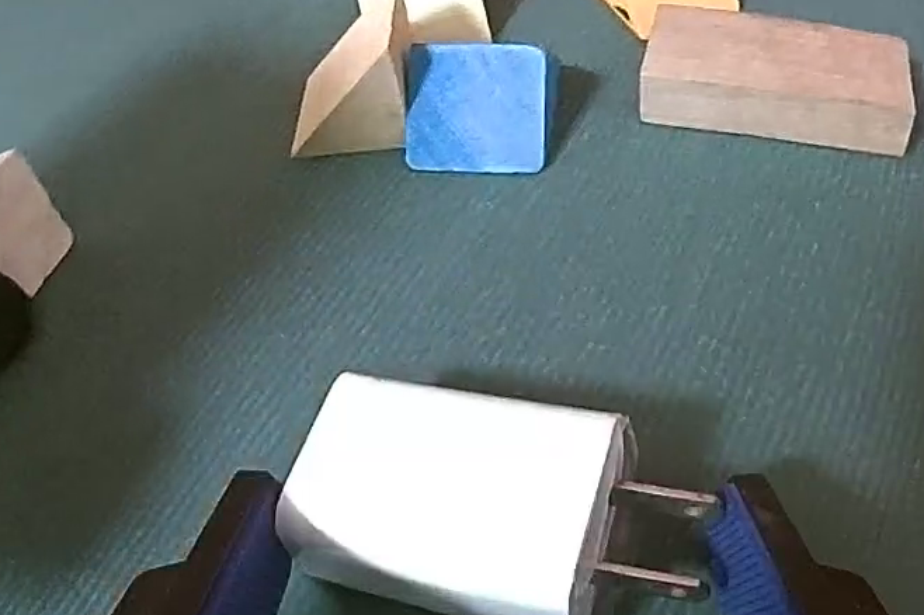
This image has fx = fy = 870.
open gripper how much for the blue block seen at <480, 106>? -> about 3.1cm
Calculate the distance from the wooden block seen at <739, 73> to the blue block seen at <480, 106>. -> about 5.5cm
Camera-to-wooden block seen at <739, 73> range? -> about 17.5cm
